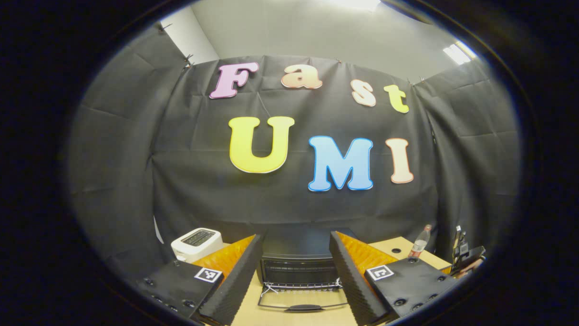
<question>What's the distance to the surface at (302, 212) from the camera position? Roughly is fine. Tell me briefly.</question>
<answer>Roughly 72 centimetres.</answer>
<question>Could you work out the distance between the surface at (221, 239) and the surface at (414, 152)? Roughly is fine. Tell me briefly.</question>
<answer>Roughly 126 centimetres in a straight line.</answer>
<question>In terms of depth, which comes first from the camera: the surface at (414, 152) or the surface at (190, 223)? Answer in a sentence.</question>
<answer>Pretty sure it's the surface at (190, 223).</answer>
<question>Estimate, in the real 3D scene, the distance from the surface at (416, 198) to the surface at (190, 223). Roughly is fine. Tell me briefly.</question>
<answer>Estimated: 142 centimetres.</answer>
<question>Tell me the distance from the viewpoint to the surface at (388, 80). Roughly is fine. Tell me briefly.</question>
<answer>88 centimetres, roughly.</answer>
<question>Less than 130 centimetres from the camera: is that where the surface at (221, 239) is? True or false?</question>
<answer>True.</answer>
